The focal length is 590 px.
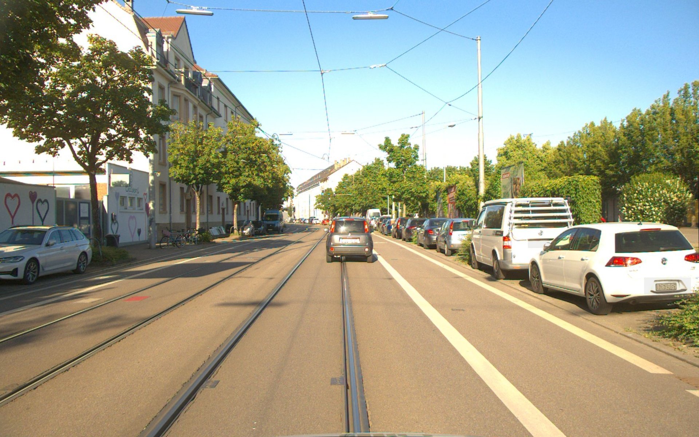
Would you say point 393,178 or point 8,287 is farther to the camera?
point 393,178

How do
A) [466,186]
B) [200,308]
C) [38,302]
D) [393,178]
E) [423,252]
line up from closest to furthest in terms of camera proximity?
[200,308]
[38,302]
[423,252]
[466,186]
[393,178]

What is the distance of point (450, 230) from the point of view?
23616 mm

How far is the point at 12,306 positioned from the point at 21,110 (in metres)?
7.87

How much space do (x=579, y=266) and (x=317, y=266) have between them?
31.5 ft

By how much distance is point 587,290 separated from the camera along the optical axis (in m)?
10.2

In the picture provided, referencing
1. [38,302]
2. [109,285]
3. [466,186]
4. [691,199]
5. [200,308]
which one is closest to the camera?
[200,308]

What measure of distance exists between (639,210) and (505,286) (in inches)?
183

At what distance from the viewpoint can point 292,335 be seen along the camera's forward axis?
770 cm

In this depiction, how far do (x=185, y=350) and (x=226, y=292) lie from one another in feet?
17.8

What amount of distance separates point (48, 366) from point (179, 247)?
2749cm

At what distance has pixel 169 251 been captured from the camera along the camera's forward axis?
30.6 meters

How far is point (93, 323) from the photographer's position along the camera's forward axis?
883cm

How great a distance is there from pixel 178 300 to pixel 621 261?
7932 millimetres

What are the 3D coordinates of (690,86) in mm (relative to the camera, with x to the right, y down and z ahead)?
(25598, -9323, 44819)

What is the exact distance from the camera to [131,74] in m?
22.1

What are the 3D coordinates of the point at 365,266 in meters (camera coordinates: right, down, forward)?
(0.34, 1.55, 18.78)

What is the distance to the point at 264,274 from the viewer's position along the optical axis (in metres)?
16.2

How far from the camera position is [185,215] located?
44.0 meters

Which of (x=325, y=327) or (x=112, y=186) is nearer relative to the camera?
(x=325, y=327)

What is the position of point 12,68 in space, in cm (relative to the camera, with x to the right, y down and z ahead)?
(-783, -319, 1342)

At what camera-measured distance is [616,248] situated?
378 inches
